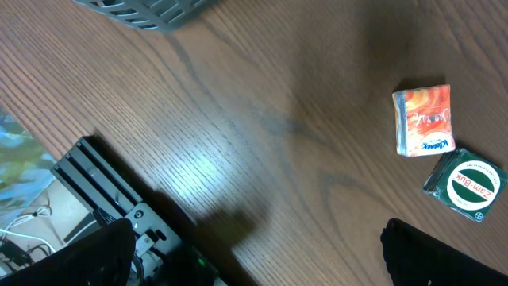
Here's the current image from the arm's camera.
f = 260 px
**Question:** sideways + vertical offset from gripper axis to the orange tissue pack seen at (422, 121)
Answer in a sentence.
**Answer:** Shift 7.0 inches to the right and 1.1 inches down.

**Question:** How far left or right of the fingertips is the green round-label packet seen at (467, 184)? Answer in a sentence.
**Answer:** My estimate is 9.3 inches to the right.

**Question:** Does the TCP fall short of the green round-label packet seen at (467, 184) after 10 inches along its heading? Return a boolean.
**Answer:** false

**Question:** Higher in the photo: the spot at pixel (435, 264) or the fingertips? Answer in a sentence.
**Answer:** The fingertips are higher in the photo.

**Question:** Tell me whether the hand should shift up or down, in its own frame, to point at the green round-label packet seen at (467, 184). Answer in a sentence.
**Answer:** Shift down.

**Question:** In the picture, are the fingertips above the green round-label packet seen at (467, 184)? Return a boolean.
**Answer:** False.

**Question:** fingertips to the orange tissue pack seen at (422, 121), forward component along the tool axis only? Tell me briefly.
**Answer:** Around 7.3 inches to go.

